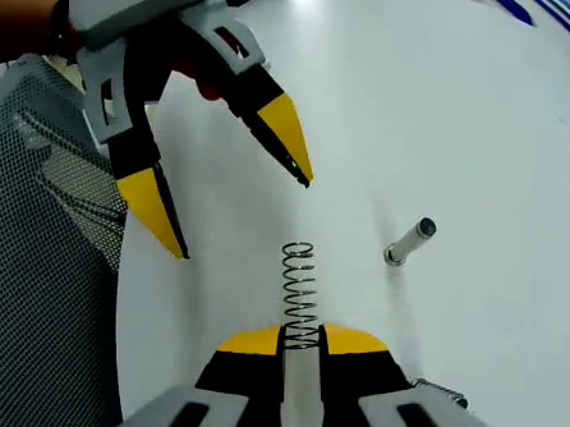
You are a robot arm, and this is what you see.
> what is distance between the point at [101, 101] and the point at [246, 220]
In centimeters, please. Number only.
13.0
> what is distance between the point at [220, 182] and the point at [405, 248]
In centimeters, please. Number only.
14.8
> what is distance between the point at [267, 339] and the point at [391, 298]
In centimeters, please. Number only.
11.4
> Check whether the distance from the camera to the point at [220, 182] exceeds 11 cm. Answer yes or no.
yes
